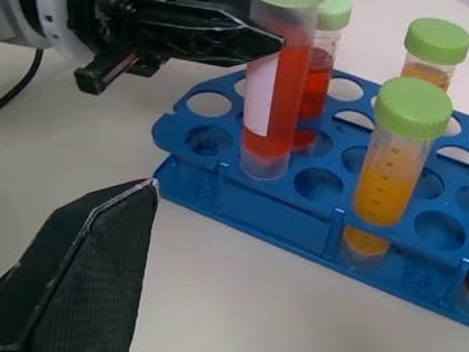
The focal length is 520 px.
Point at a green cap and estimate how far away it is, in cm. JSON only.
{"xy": [413, 108], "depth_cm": 22.6}
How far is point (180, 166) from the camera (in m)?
0.330
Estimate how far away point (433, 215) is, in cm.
28.5
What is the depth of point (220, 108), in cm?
34.6
